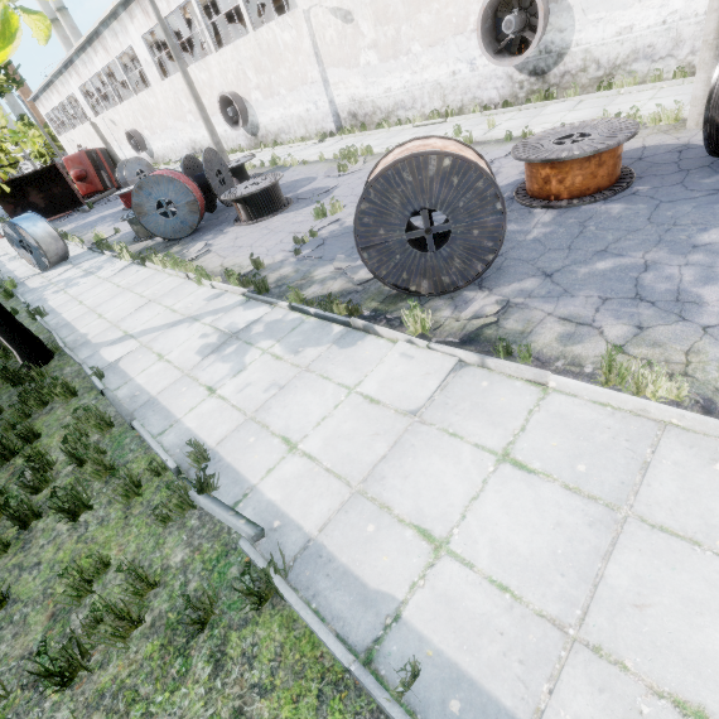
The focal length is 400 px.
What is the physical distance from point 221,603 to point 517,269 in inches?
221

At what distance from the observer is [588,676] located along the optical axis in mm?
2489

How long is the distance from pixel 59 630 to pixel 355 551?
9.27ft

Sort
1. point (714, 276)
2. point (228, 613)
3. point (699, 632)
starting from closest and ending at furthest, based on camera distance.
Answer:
point (699, 632) < point (228, 613) < point (714, 276)

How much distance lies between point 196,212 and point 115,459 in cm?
1005

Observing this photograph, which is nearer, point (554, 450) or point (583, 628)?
point (583, 628)

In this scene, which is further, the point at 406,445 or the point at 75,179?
the point at 75,179

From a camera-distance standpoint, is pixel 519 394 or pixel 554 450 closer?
pixel 554 450

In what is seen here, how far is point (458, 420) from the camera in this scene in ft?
13.9

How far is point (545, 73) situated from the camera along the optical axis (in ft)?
43.0

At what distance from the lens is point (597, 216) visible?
6629 millimetres

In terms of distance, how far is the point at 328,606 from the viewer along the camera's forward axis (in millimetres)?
3230

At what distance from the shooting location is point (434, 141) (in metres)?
5.30

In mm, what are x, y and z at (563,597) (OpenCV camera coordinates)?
(1398, 1627, 2824)

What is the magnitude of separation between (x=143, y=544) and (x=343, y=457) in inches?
88.1

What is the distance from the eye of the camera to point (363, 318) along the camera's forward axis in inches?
249

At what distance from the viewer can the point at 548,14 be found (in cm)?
1202

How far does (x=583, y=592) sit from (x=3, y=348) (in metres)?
11.8

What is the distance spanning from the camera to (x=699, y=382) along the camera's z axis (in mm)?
3755

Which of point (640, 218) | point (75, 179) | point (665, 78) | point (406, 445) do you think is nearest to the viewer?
point (406, 445)

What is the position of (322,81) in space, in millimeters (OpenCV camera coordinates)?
(-1803, -13507, 19150)

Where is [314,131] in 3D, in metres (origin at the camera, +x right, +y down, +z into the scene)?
(-2.43, -12.39, 21.55)

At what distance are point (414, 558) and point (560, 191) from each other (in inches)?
271
